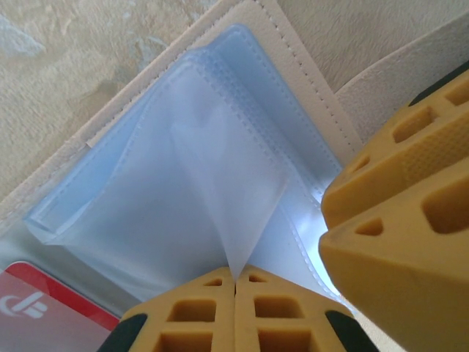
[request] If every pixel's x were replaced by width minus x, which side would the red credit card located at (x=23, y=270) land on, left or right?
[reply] right
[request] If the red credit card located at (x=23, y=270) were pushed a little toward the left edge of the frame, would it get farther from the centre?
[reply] yes
